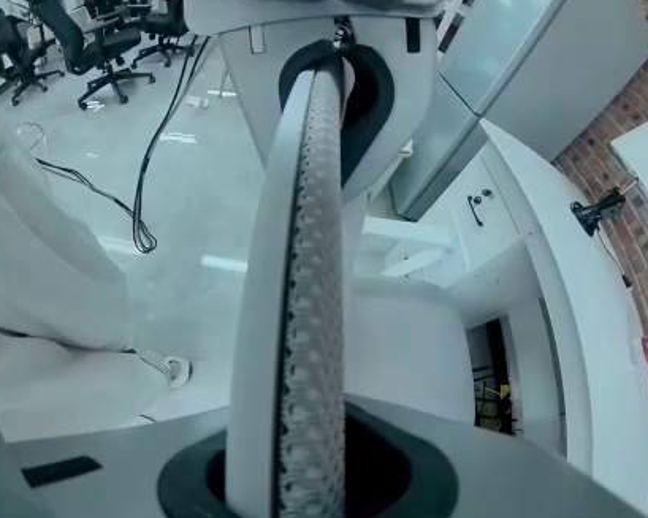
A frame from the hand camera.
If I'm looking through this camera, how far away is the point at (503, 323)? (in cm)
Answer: 102.0
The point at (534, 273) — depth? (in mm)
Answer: 564
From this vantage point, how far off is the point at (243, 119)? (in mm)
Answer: 1408
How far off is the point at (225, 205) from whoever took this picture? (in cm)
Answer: 104.8
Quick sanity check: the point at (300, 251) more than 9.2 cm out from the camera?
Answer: no
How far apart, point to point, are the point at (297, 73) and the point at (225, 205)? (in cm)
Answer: 106.4
